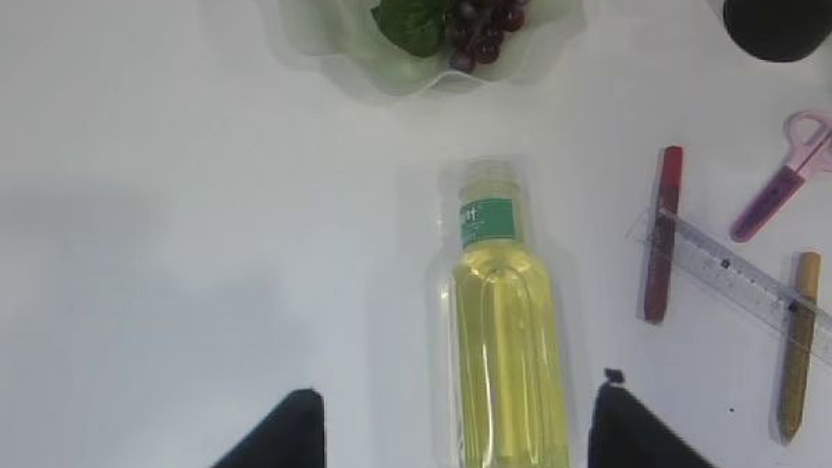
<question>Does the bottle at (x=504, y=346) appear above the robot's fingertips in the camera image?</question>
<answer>Yes</answer>
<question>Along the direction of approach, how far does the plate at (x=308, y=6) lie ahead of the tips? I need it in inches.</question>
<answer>About 16.5 in</answer>
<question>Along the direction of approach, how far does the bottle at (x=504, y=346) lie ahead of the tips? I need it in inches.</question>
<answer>About 10.2 in</answer>
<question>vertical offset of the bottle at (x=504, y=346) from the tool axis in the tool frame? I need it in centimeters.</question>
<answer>12.4 cm down</answer>
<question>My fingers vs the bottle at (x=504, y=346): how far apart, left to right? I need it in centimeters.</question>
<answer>3.1 cm right</answer>
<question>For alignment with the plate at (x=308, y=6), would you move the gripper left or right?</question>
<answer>Left</answer>
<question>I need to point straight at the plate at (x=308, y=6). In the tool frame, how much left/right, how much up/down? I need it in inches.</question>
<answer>4.1 in left / 2.4 in up</answer>
